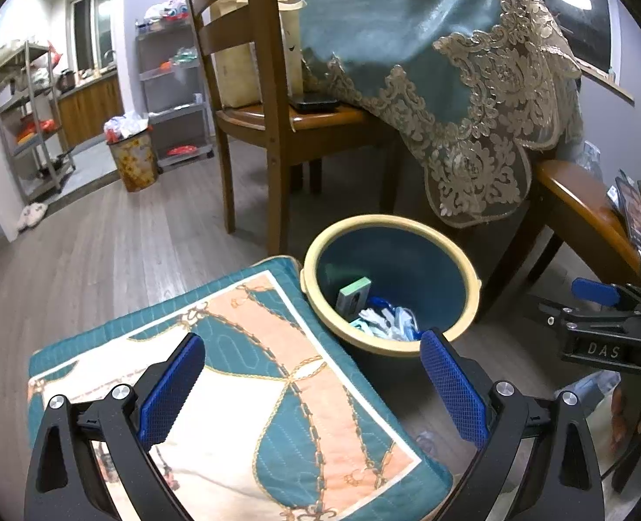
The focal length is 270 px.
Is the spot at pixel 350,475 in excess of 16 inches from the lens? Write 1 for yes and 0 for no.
0
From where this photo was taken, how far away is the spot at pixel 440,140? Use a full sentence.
In this image, the depth of the spot at pixel 440,140 is roughly 0.377 metres.
